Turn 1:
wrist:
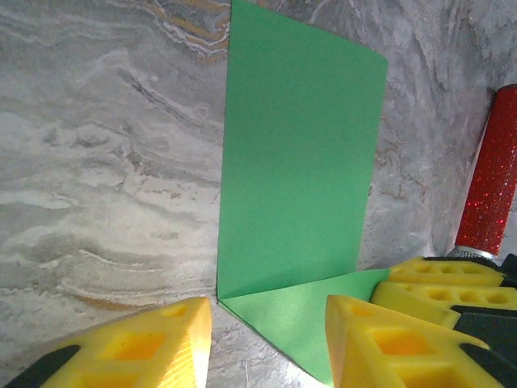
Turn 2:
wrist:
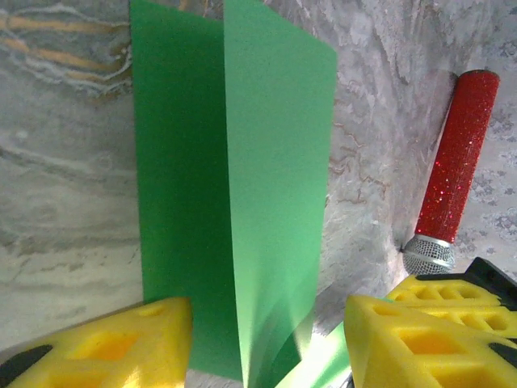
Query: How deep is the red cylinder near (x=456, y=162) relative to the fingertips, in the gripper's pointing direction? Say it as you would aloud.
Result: twenty-four centimetres
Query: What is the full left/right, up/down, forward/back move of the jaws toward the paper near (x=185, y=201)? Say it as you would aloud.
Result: two centimetres to the left; three centimetres up; two centimetres forward
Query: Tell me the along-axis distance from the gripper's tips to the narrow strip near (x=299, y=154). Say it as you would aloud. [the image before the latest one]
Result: six centimetres
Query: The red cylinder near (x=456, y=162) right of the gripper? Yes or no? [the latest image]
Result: yes
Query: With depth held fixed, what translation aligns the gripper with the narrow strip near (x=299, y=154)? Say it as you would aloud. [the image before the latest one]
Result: one centimetre to the right; three centimetres up
